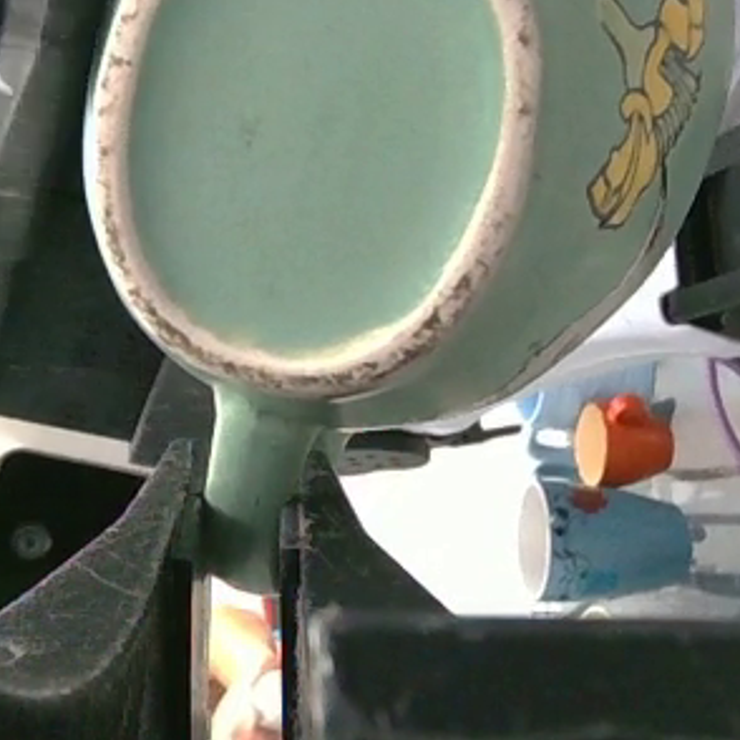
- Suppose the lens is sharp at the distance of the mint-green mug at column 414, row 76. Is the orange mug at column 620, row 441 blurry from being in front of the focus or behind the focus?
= behind the focus
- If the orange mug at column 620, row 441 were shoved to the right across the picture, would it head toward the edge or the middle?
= the edge
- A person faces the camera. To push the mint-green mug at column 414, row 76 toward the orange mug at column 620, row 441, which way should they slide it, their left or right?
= left
